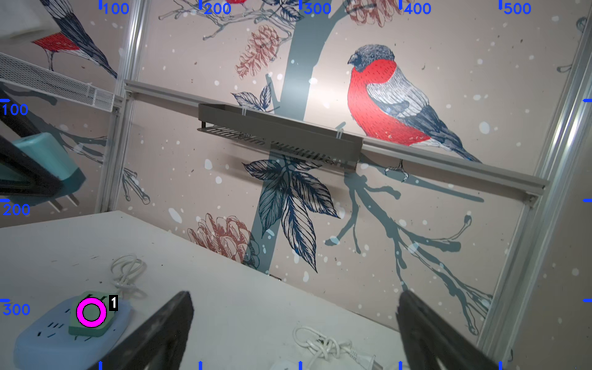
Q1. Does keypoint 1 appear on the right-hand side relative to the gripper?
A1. Nope

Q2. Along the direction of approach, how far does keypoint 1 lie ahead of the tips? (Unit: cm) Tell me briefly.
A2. Around 11.5 cm to go.

